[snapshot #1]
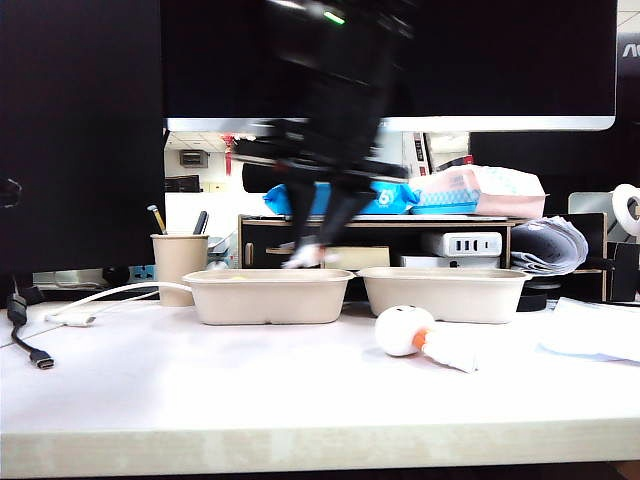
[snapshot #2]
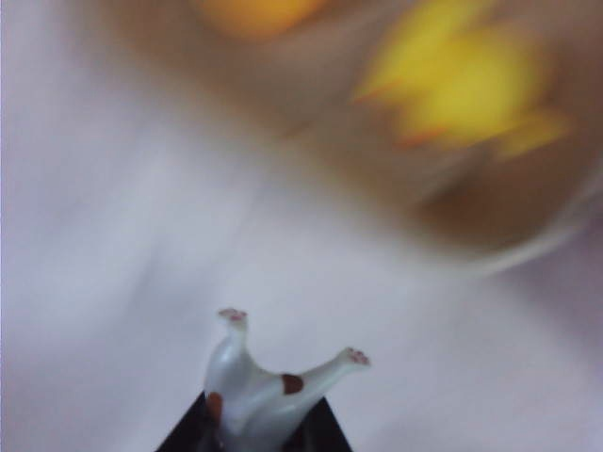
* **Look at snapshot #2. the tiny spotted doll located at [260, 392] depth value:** 9.4cm
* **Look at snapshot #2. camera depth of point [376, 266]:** 18.0cm
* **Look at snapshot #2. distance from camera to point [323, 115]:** 17.9cm
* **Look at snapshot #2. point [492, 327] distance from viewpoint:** 17.8cm
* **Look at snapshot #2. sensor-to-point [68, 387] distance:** 18.7cm
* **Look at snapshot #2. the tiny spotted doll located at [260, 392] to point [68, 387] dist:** 13.7cm
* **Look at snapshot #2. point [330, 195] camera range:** 18.1cm
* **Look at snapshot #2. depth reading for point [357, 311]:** 18.1cm
